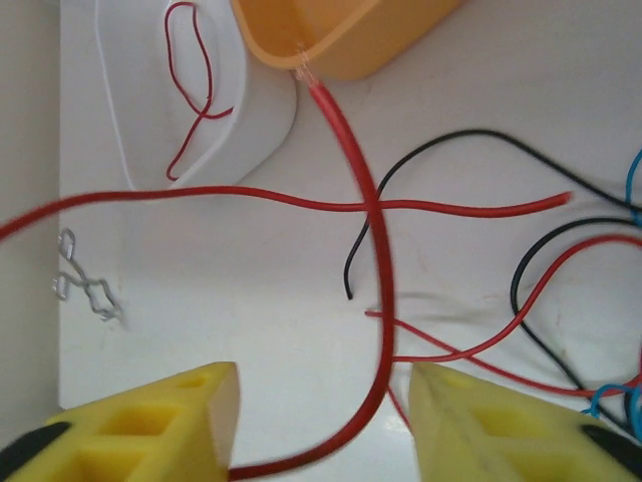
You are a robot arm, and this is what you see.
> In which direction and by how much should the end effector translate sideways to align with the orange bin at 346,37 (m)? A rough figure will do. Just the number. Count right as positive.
0.01
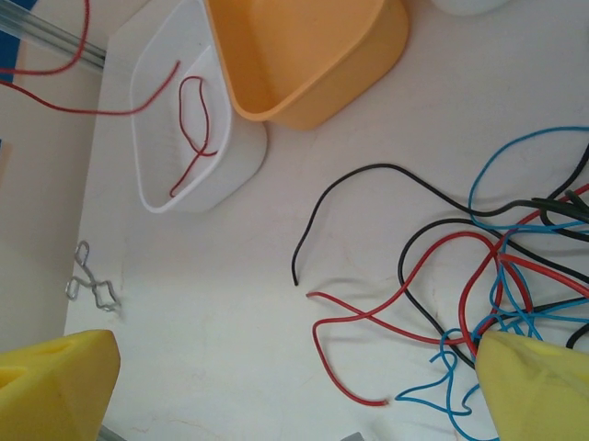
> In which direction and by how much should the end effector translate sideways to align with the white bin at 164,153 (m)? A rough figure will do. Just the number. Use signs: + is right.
-0.17
